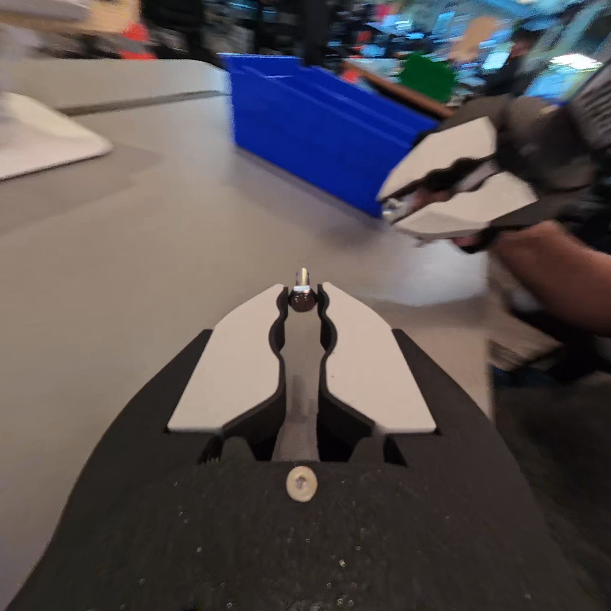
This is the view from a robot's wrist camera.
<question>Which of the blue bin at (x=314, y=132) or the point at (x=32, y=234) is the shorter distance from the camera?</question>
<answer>the point at (x=32, y=234)</answer>
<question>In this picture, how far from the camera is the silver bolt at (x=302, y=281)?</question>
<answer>approx. 13.9 centimeters</answer>
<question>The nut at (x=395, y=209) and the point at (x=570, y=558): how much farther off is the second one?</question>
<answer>approx. 2.4 centimeters</answer>
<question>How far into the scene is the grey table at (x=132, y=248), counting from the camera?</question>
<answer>approx. 23.0 centimeters</answer>
